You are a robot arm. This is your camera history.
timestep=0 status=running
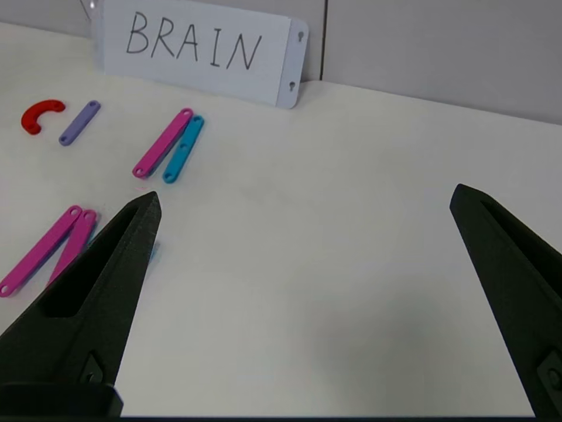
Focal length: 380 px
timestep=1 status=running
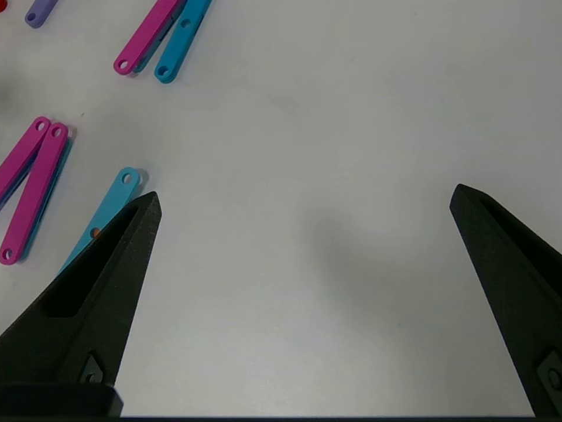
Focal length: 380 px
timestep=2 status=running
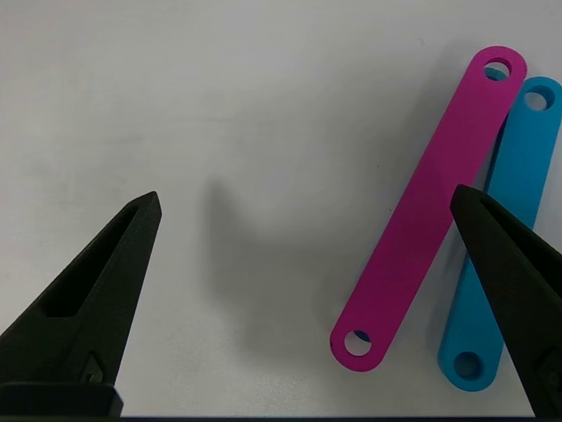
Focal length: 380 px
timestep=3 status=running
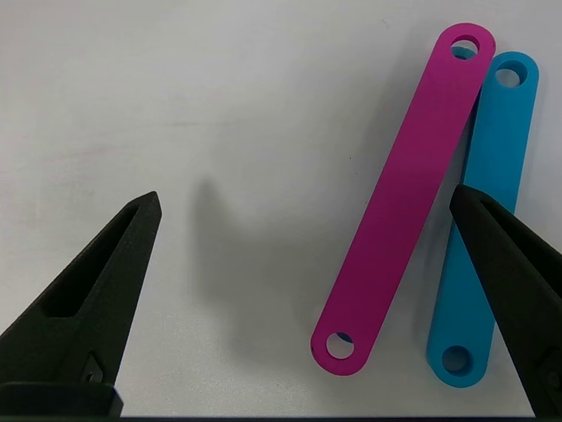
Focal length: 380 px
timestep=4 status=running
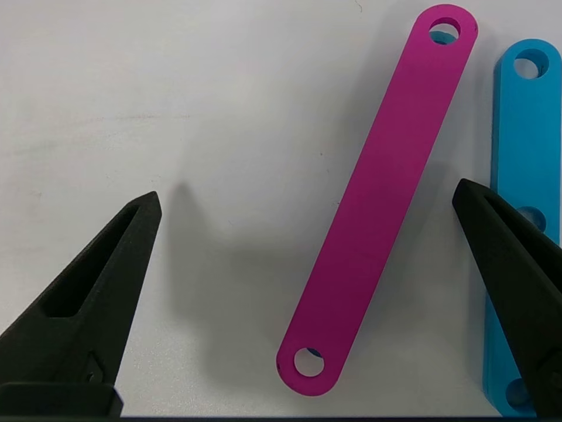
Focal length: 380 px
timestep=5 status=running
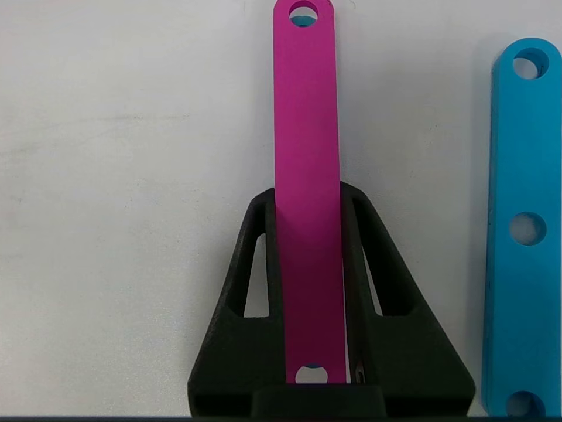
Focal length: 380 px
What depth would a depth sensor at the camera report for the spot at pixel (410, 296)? 8.9 centimetres.
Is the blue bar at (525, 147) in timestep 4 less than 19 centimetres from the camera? Yes.
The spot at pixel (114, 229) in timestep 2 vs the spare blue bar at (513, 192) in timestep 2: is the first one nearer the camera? Yes.
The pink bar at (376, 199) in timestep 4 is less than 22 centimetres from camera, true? Yes.
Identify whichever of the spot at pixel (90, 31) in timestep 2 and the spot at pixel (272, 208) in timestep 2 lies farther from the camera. The spot at pixel (90, 31) in timestep 2.
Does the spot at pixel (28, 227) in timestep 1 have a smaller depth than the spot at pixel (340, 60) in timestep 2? No.
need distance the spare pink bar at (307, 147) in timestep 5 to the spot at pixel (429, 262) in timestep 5 5.3 centimetres.
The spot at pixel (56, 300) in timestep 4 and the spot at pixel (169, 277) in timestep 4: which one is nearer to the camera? The spot at pixel (56, 300) in timestep 4.
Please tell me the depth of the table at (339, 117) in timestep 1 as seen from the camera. 29.8 centimetres.
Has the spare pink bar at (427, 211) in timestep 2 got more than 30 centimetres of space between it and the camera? No.
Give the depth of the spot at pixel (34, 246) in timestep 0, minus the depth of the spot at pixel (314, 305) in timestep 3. 29.8 centimetres.
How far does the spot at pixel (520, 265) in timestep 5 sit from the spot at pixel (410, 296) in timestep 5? 4.4 centimetres.
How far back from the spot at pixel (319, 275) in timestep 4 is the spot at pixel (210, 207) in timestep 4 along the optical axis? 2.2 centimetres.
